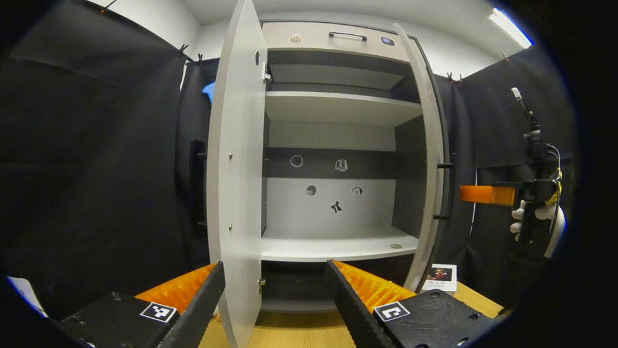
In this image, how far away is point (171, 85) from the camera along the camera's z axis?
30.82 inches

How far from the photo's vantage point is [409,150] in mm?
631

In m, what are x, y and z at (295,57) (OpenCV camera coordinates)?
(-0.024, -0.374, 0.487)

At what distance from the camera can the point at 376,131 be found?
731mm

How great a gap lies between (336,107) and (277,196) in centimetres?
38.4

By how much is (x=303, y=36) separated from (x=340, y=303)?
2.047ft

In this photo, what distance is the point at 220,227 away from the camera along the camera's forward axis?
19.1cm

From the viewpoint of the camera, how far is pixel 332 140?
711 millimetres

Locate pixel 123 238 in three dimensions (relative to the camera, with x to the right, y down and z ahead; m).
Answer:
(-0.743, 0.307, 0.528)

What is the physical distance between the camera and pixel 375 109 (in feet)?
1.77

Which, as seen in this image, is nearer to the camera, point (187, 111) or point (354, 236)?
point (354, 236)

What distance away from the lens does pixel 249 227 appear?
1.055ft

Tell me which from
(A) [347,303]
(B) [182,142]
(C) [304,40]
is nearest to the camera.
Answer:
(A) [347,303]

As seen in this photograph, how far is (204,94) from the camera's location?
94.7cm

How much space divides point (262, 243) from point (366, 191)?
0.42m

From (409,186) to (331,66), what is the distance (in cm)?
50.1

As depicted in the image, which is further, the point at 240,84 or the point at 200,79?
the point at 200,79

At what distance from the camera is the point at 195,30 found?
1.26 metres

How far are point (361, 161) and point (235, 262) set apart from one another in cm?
59.5

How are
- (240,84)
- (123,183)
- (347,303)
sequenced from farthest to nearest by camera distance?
(123,183) → (240,84) → (347,303)

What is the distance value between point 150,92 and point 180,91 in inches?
10.16

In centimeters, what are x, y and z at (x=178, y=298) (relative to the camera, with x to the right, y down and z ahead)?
(-6.8, 8.0, 7.5)

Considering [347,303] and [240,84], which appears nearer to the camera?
[347,303]
